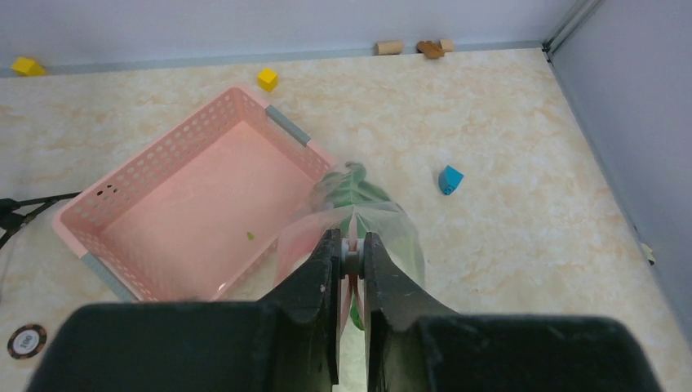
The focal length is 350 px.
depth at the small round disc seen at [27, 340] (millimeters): 428
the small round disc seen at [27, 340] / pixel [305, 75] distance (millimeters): 546
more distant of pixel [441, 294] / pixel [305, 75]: pixel [305, 75]
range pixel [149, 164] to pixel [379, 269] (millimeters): 479
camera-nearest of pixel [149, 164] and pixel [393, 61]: pixel [149, 164]
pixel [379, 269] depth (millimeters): 100
